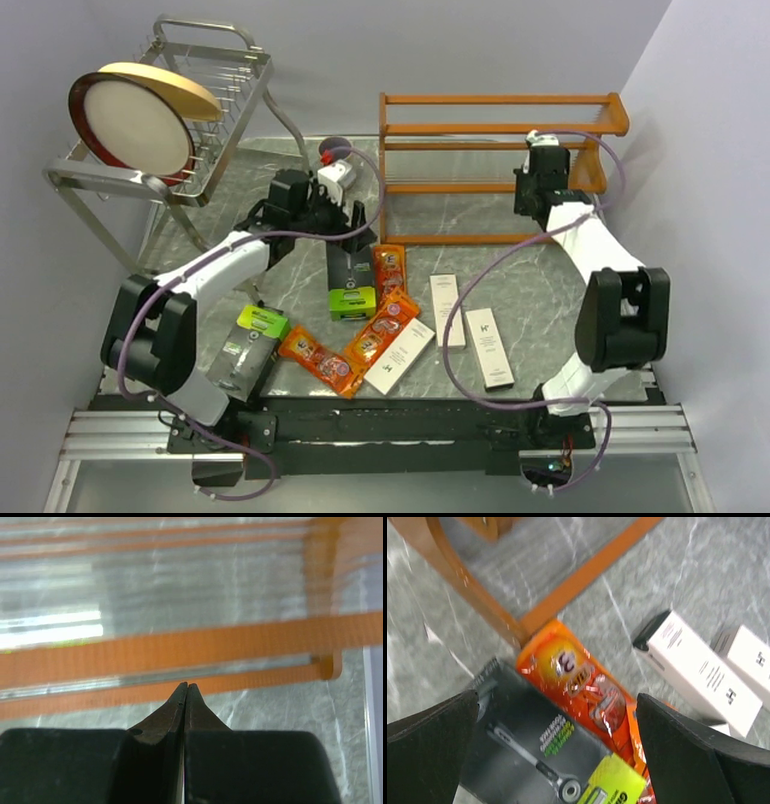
Q1. Report the depth value at the orange packet at (583, 681). Report lengths in cm. Return JSON.
A1. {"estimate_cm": 28.6}

Q2. Report the depth value at the lime-green-and-black pack at (533, 755). Report lengths in cm. Return JSON.
A2. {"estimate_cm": 22.8}

Q3. Report the depth value at the surface at (722, 800). Report lengths in cm. Return JSON.
A3. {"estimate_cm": 6.7}

Q4. Report the depth value at the surface at (664, 775). Report lengths in cm. Return JSON.
A4. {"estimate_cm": 10.6}

Q5. Report the depth value at the surface at (697, 776). Report lengths in cm. Return JSON.
A5. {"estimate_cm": 8.0}

Q6. Report the depth value at the surface at (681, 749). Report lengths in cm. Return JSON.
A6. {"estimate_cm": 9.1}

Q7. Verify: the surface at (545, 707) has smaller depth from the camera than the surface at (667, 719). Return JSON.
A7. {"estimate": false}

Q8. Please give distance of the orange packet at (583, 681) from the lime-green-and-black pack at (533, 755). Report lengths in cm. Return JSON.
A8. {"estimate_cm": 9.2}

